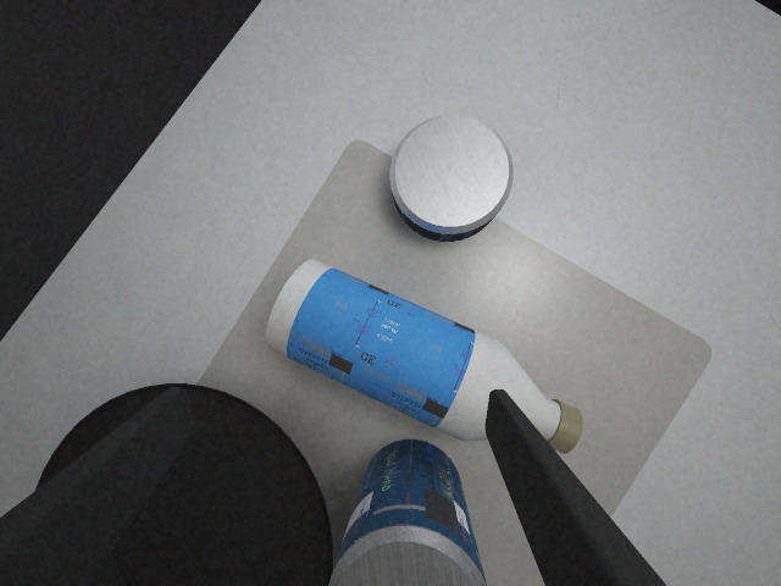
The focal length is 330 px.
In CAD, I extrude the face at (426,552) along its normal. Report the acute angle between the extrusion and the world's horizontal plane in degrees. approx. 89°
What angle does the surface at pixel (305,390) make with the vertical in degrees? approx. 90°
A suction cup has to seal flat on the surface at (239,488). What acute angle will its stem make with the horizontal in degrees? approx. 90°
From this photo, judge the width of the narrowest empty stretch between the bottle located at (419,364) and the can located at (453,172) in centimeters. approx. 5.0 cm
